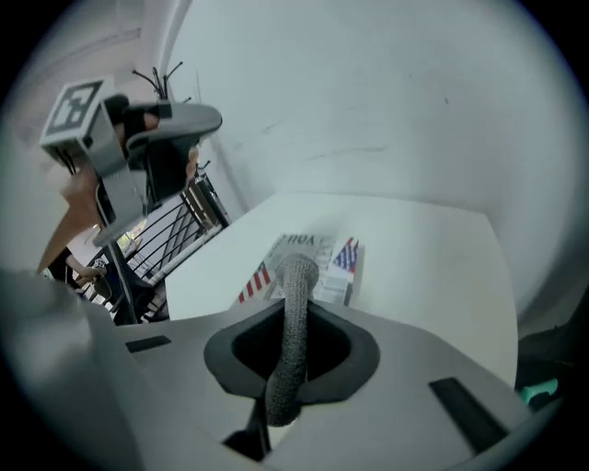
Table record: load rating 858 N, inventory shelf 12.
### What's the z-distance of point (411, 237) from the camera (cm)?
23.0 cm

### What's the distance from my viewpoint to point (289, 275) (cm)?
10.5 cm

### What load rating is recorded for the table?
858 N.

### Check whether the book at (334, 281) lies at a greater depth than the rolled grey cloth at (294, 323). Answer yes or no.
yes

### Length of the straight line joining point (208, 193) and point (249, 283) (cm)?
77.8 cm

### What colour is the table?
White.

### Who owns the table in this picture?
I can't tell from the photo.

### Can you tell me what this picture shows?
A gripper holds a long, textured object over a table where a printed item with stripes lies, while another gripper-like device with a square marker is held up on the left.

